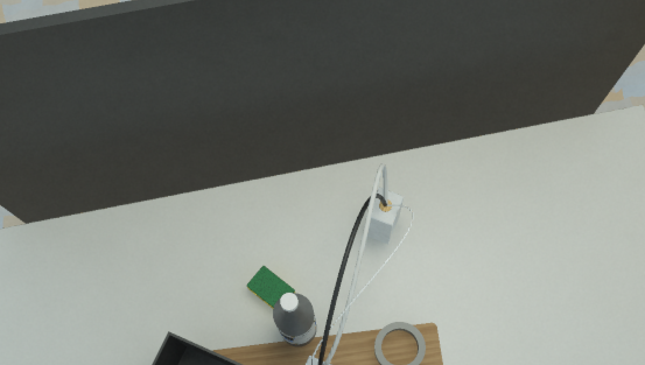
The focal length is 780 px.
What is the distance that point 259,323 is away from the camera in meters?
1.623

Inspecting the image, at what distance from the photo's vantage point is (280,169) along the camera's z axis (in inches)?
79.29

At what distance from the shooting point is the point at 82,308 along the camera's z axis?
1.643 metres

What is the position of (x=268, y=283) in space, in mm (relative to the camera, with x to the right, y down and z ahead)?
(-111, 210, 1615)

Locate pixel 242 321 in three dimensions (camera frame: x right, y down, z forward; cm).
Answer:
(-16.8, 28.9, 162.5)

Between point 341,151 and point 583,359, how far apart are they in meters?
0.770

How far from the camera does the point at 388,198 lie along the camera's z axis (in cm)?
155.3

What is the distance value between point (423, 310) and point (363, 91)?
48.2 centimetres

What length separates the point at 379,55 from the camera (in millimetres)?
1542

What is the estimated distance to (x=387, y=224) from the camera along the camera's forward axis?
5.051 ft

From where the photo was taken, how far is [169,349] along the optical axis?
148.8cm

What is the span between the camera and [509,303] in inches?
63.89
